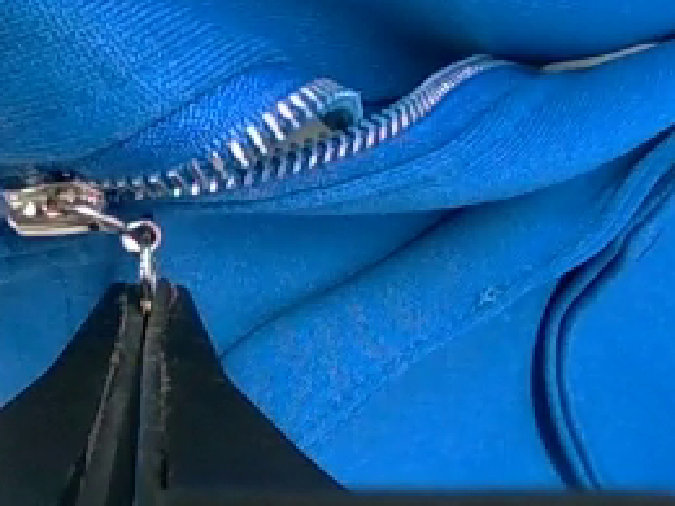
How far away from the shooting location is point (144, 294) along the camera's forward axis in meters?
0.135

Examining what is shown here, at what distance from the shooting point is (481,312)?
24.9 cm

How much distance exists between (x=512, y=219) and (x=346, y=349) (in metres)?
0.052

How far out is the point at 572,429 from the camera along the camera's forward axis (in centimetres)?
28.5

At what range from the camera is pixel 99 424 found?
91 millimetres

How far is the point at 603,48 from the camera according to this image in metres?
0.202

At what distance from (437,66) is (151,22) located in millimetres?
68

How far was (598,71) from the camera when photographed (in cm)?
19.9

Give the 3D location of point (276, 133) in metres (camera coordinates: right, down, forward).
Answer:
(-0.007, -0.014, 0.117)

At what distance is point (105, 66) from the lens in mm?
105

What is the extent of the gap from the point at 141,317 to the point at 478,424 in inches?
6.54

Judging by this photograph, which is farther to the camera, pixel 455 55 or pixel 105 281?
pixel 455 55

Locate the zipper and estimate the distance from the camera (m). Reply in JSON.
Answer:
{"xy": [260, 146], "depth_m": 0.117}

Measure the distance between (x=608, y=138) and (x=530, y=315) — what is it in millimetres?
91

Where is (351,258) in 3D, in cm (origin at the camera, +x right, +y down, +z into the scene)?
(0.3, 0.1, 23.7)

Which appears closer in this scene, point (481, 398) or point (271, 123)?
point (271, 123)

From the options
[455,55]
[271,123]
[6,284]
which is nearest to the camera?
[271,123]

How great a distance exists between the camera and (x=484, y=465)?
0.279 meters
